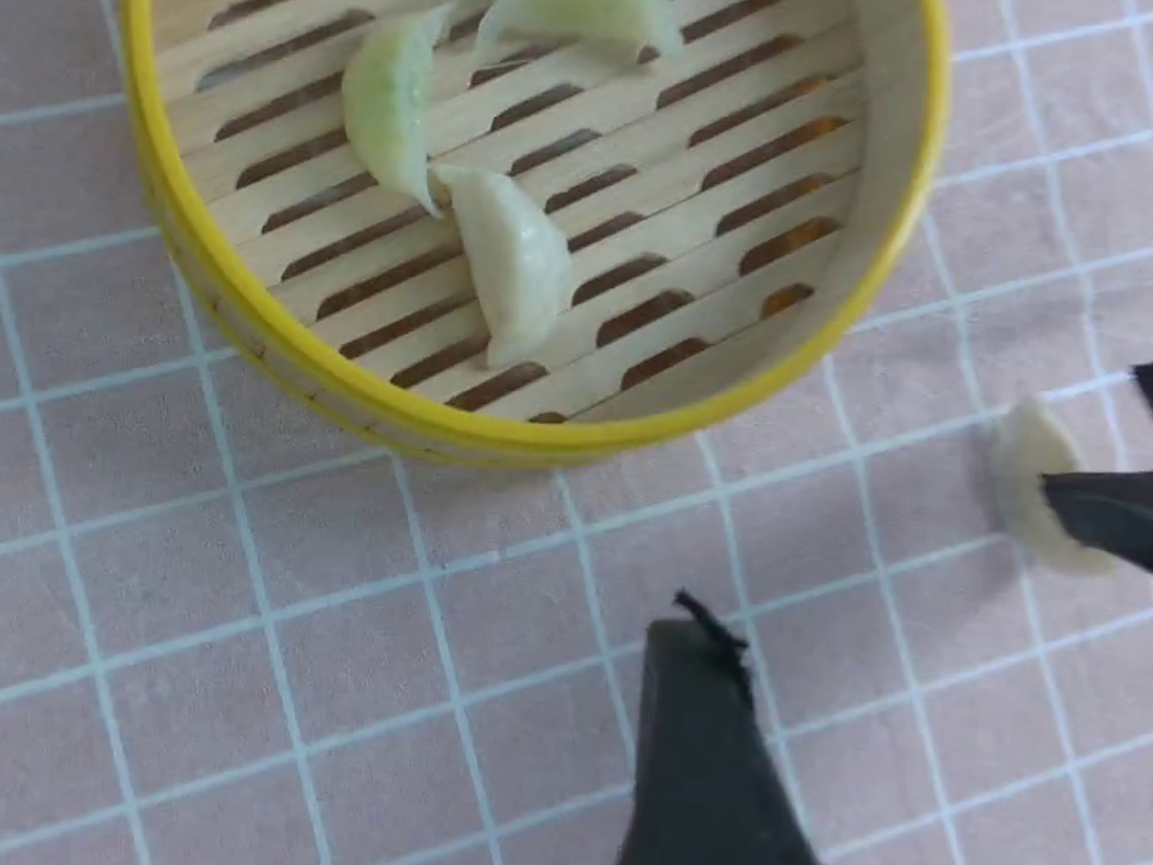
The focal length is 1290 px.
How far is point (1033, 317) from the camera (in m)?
0.43
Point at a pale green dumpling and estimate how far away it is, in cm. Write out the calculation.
Position in the image: (393, 63)
Edges: (387, 187), (399, 19)
Apparent span = √((399 − 387)² + (187 − 19)²) = 168 px
True span ≈ 4.5 cm
Depth = focal length × true span / apparent span = 1290 × 4.5 / 168 = 34.6 cm
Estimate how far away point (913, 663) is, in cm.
41.5
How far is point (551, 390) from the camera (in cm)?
35.4
